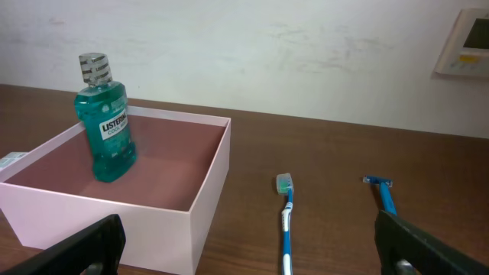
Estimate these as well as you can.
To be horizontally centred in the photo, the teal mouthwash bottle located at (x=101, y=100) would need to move right.
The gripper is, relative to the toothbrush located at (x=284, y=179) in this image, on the left.
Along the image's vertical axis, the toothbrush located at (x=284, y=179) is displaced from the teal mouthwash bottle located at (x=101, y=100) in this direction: down.
